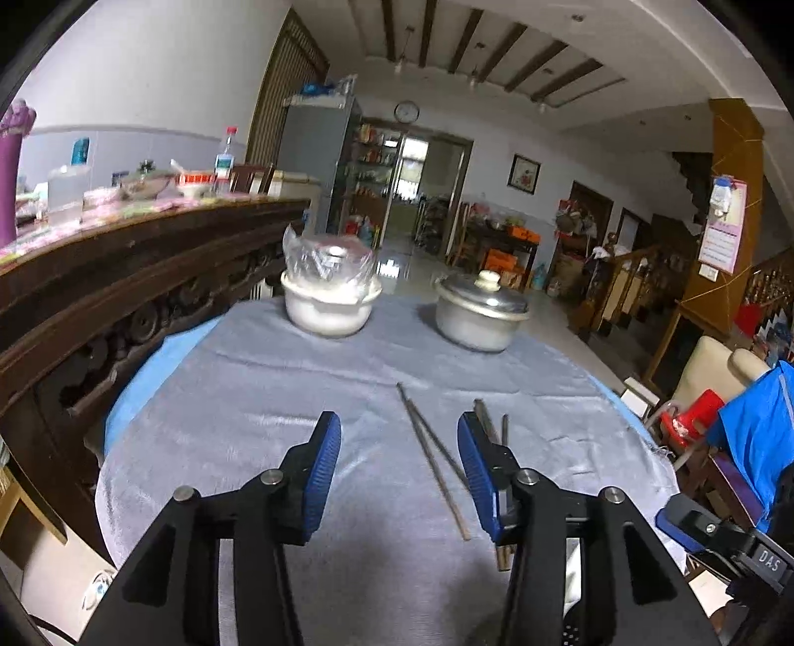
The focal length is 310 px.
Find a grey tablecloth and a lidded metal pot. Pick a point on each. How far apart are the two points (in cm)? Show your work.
Grey tablecloth: pixel (248, 398), depth ~ 34.7 cm
Lidded metal pot: pixel (479, 318), depth ~ 55.7 cm
Gap in the image plane ~ 36.0 cm
Depth gap = 55.7 - 34.7 = 21.0 cm
Distance = sqrt(gap in the image plane**2 + depth gap**2) = sqrt(36.0**2 + 21.0**2) = 41.7 cm
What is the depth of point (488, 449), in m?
0.101
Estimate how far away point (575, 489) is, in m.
0.312
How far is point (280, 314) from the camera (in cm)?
56.4
